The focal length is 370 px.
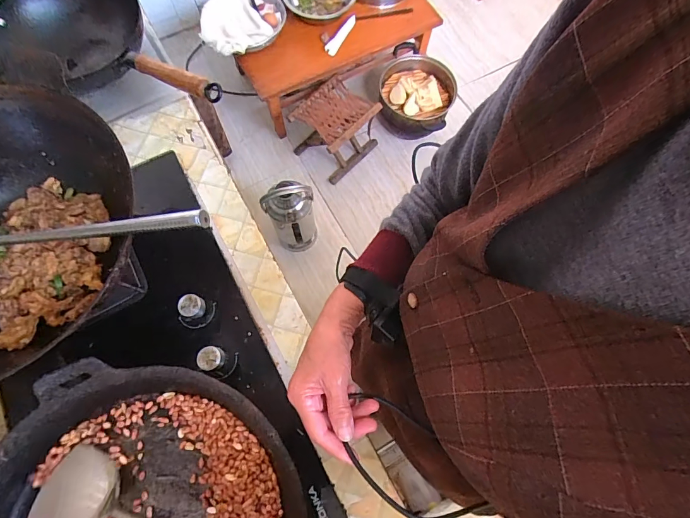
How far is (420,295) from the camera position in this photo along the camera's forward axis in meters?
0.34

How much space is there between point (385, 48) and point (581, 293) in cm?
159.0

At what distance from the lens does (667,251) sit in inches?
6.34

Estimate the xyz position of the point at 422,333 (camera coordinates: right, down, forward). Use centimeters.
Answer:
(7.1, 6.9, 33.8)

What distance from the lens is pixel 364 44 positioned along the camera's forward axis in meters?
1.47

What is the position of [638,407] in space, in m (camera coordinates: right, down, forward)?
(0.139, 0.070, 0.175)

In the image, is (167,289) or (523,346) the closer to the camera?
(523,346)

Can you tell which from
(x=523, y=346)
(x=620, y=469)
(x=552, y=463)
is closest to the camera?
(x=620, y=469)

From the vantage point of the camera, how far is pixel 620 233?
0.18 metres

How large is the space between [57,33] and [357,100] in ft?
3.16

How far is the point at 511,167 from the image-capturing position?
0.26 meters

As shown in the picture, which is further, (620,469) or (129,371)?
(129,371)

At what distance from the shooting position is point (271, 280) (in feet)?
2.12

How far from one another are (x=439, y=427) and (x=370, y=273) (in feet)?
0.53

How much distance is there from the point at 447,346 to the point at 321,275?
3.979ft

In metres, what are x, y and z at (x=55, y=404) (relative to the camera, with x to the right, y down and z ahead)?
(-0.359, 0.180, 0.457)

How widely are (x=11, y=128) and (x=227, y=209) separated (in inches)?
12.60

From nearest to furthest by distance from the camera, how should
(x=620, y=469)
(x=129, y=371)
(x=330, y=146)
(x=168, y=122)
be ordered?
(x=620, y=469) → (x=129, y=371) → (x=168, y=122) → (x=330, y=146)

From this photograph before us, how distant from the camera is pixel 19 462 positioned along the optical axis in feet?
1.50

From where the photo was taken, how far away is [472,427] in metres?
0.27

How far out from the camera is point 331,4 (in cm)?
147.1

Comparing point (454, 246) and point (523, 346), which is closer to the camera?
point (523, 346)

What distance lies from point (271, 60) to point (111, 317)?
1.15m
